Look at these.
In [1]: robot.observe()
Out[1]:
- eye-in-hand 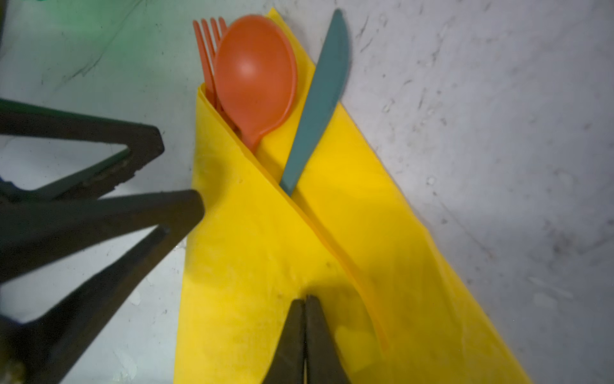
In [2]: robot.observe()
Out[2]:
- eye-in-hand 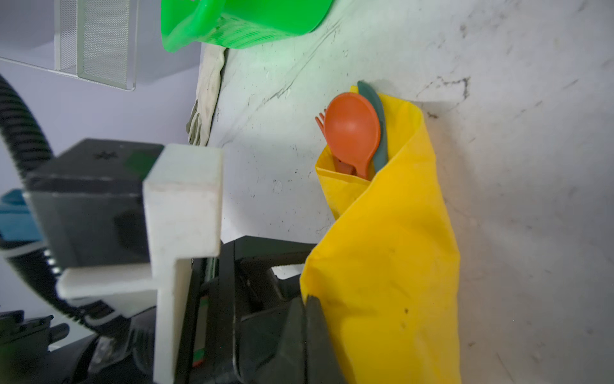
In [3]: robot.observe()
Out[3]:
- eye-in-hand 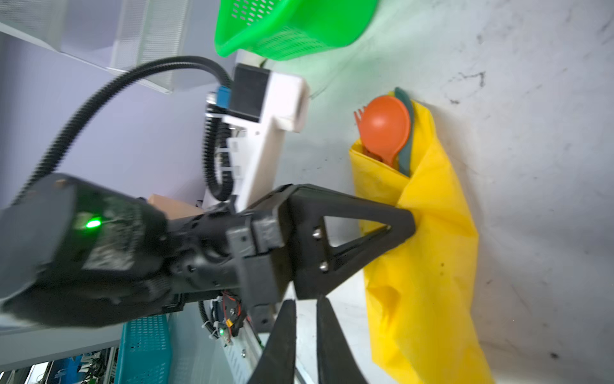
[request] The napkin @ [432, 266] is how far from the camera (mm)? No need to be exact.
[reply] 122 mm
